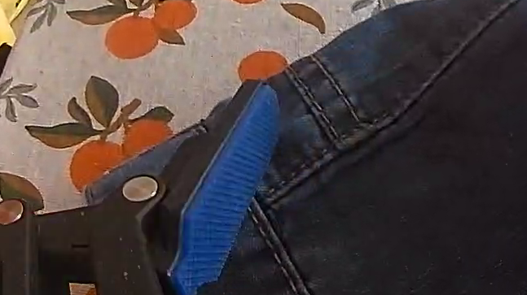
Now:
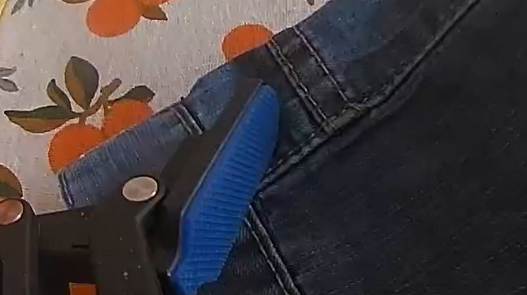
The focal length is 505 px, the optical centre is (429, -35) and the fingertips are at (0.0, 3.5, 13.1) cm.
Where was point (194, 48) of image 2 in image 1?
[210, 72]
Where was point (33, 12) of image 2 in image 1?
[52, 31]
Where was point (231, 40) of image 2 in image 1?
[246, 65]
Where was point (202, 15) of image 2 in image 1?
[218, 40]
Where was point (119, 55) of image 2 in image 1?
[138, 76]
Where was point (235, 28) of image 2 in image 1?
[250, 53]
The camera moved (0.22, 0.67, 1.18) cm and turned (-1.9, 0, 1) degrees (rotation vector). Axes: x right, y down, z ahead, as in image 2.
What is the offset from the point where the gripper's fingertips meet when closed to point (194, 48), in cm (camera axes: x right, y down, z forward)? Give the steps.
In image 1: (210, 72)
Lens distortion: too large to triangulate
Depth by eye: about 16.6 cm
Right of the camera: about -8.5 cm
Down from the camera: about 3.0 cm
Offset = (right, down, depth) - fingertips = (-8.5, 3.0, 16.6) - (0.0, 3.5, 13.1) = (-8.5, -0.5, 3.5) cm
Between the fingers? no
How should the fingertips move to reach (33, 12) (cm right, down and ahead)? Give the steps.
In image 1: (52, 31)
Lens distortion: too large to triangulate
Depth by eye: about 16.6 cm
Right of the camera: about -16.9 cm
Down from the camera: about 2.0 cm
Offset = (right, down, depth) - fingertips = (-16.9, 2.0, 16.6) - (0.0, 3.5, 13.1) = (-16.9, -1.5, 3.5) cm
Between the fingers? no
